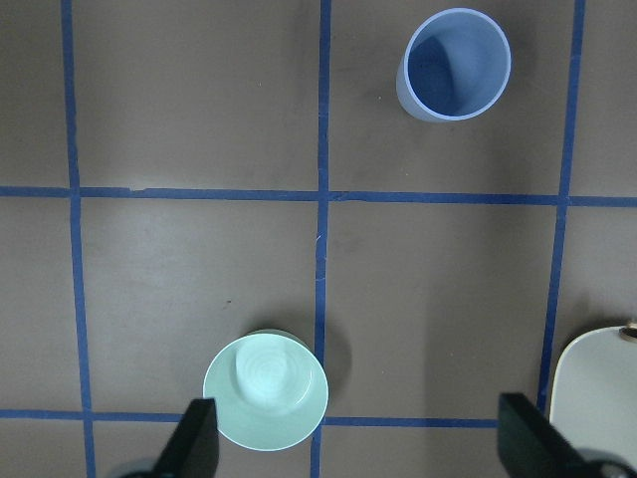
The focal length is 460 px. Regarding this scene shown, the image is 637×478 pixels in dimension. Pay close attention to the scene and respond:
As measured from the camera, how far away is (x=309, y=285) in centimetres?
46.8

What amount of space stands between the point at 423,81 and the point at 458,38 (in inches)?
2.41

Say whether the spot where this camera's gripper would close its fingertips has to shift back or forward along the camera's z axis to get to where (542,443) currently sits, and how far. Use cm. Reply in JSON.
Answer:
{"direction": "back", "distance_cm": 4.4}

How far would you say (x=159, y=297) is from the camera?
1.546 ft

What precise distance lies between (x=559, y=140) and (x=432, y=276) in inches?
7.03

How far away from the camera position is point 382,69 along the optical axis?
1.429 feet

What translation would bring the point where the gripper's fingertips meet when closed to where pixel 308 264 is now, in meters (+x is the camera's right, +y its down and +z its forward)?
(-0.024, -0.034, 0.304)

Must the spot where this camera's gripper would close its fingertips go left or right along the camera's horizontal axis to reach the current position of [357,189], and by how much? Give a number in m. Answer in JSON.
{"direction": "right", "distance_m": 0.025}

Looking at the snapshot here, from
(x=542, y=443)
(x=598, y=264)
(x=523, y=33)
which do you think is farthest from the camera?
(x=598, y=264)

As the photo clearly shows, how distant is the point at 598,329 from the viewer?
1.529 ft

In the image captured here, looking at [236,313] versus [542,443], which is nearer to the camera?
[542,443]

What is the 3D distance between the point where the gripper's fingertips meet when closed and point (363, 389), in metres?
0.342

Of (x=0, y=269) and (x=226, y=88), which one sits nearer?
(x=226, y=88)

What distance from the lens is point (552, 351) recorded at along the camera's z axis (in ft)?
1.569

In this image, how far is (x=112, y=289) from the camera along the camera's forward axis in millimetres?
470

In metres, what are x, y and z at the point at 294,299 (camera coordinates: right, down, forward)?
(-0.026, 0.060, 0.471)

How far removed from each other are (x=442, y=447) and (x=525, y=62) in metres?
0.400

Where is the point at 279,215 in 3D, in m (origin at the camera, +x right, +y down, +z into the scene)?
(-0.040, -0.025, 0.457)

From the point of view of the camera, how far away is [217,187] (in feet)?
1.486

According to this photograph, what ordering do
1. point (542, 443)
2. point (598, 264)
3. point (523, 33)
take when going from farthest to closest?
point (598, 264), point (523, 33), point (542, 443)

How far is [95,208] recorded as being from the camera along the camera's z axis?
17.99 inches

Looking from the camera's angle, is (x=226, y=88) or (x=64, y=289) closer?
(x=226, y=88)

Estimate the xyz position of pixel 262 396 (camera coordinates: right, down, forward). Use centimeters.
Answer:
(-6.0, 16.4, 48.5)

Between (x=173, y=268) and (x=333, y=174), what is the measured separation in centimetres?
18.6

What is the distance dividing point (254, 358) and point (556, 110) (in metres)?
0.386

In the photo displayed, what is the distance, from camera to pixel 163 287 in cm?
46.9

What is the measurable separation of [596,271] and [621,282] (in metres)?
0.029
